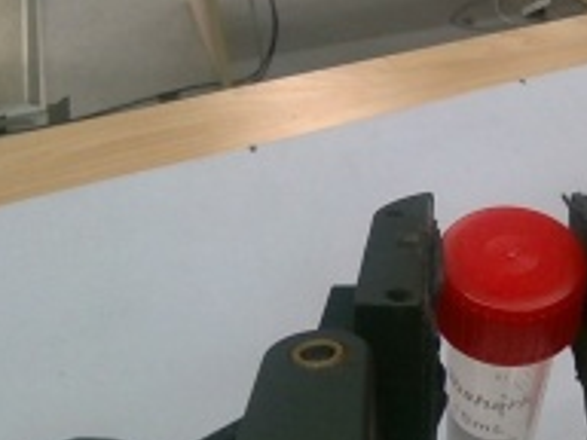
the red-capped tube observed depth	91mm
